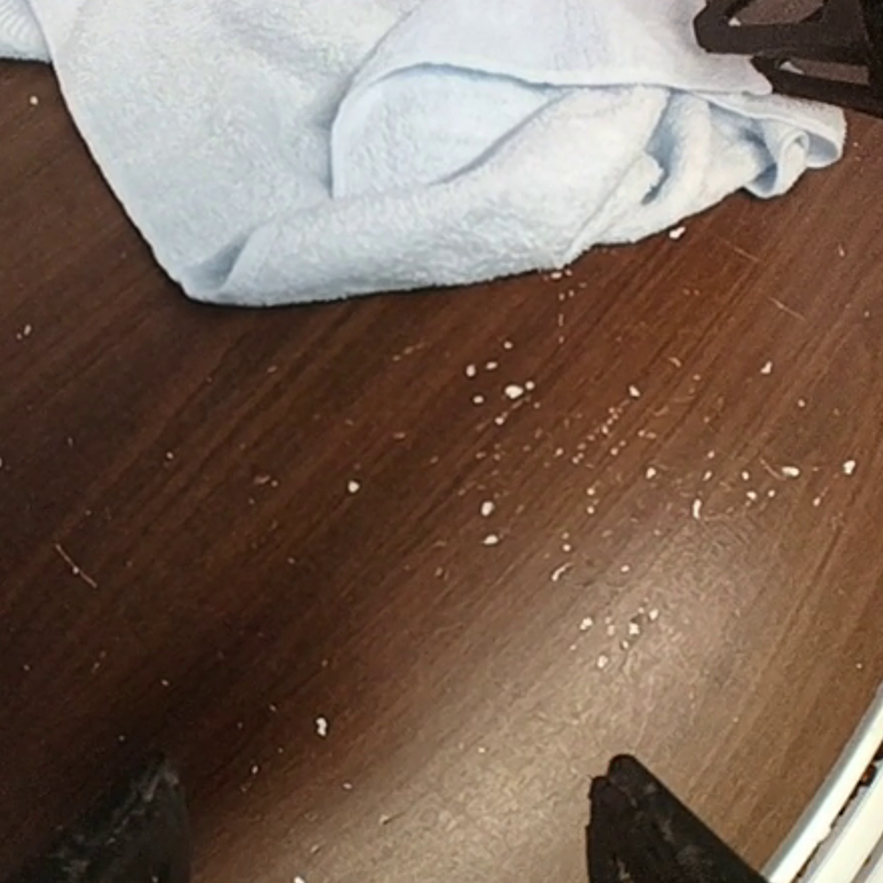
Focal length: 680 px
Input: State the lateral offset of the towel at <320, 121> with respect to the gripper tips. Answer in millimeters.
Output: left 25 mm
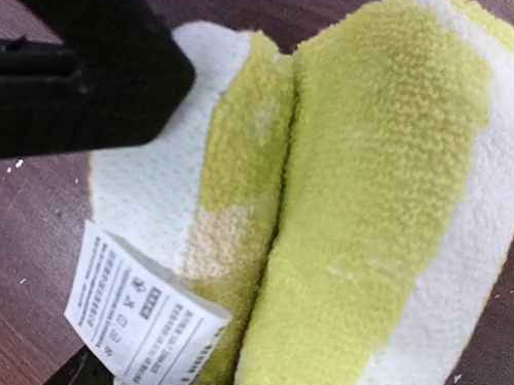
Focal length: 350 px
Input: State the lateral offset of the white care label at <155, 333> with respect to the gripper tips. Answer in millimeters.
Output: left 14 mm
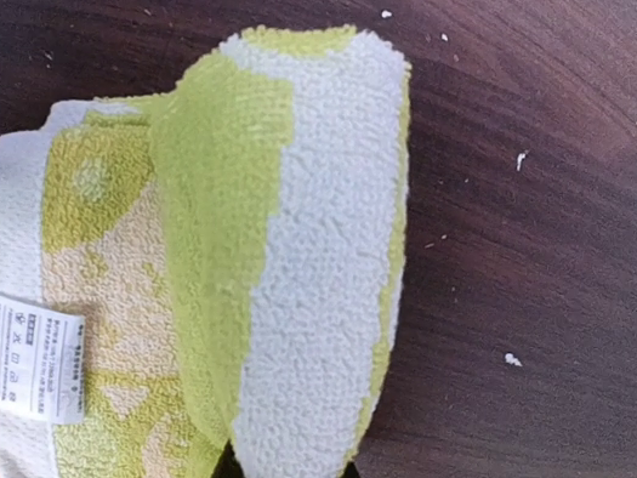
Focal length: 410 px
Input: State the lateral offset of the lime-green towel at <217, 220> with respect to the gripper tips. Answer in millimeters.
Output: left 11 mm
